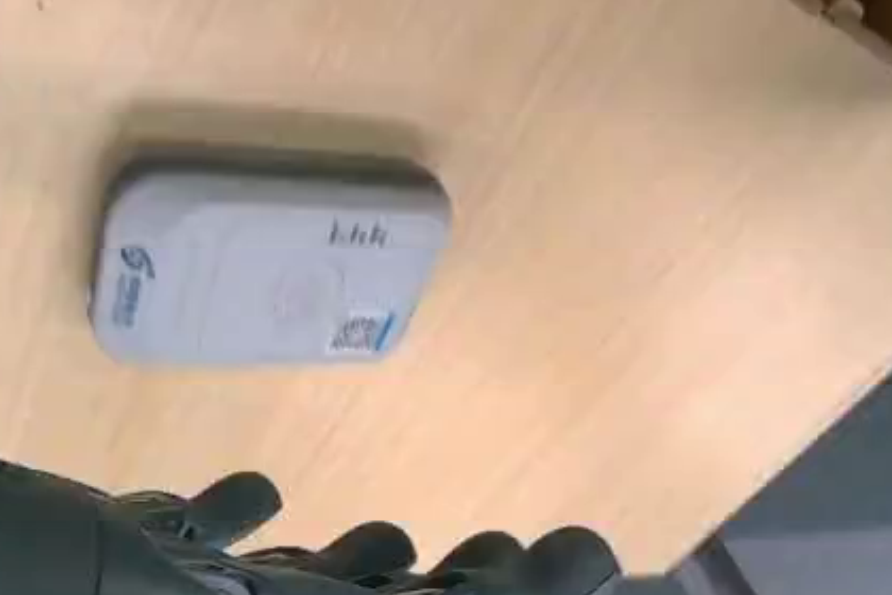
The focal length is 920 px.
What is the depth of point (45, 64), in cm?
27.3
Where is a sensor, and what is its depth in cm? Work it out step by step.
Position in the image: (268, 262)
Opposite edges: (96, 251), (434, 267)
Apparent size = √((434 - 96)² + (267 - 251)²) = 338 px
Physical size ≈ 12.6 cm
Distance = focal length × physical size / apparent size = 920 × 12.6 / 338 = 34.3 cm
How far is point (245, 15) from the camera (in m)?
0.287
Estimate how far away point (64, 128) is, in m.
0.290
